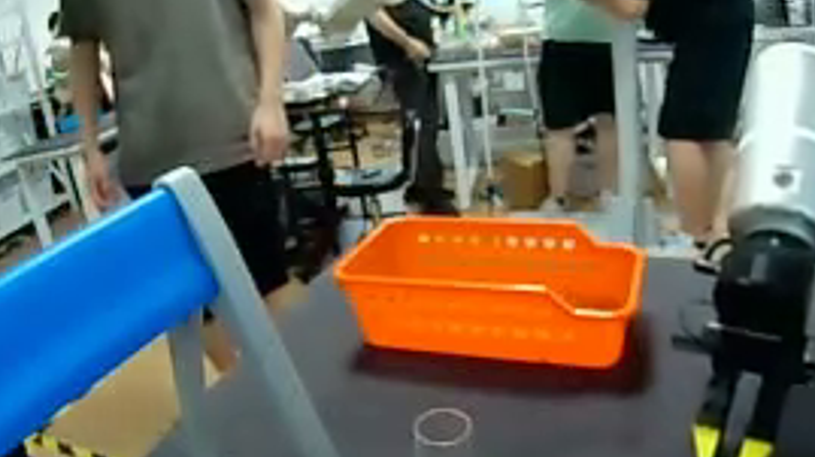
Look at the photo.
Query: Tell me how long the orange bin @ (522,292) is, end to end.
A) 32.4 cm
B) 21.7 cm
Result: A) 32.4 cm
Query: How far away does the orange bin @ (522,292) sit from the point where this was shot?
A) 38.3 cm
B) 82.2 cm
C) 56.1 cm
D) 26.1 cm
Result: C) 56.1 cm
